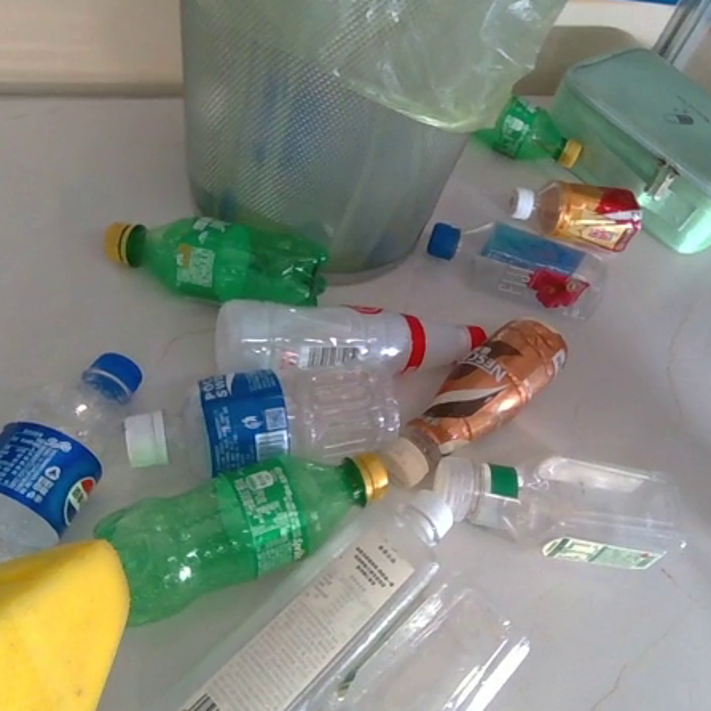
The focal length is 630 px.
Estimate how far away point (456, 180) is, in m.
0.670
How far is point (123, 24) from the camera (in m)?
0.576
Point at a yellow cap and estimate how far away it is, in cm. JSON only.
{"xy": [573, 149], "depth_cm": 70.7}
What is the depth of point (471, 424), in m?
0.430
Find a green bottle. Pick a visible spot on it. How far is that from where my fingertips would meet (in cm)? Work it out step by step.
Where the fingertips would meet: pixel (437, 572), depth ≈ 9.4 cm
Green bottle: pixel (257, 518), depth ≈ 32.7 cm
Forward = object depth - fingertip depth = 32.7 - 9.4 = 23.3 cm
Right of the fingertips ≈ -9.0 cm
Down from the fingertips ≈ 5.9 cm
Total distance = √(forward² + right² + down²) = √(23.3² + (-9.0)² + 5.9²) = 25.7 cm
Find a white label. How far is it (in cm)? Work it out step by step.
Position in the image: (282, 659)
Edges: (272, 618), (322, 668)
Size in the image = √((322 - 272)² + (668 - 618)²) = 71 px
Actual size ≈ 3.3 cm
Depth = focal length · actual size / size in the image = 630 · 3.3 / 71 = 29.3 cm
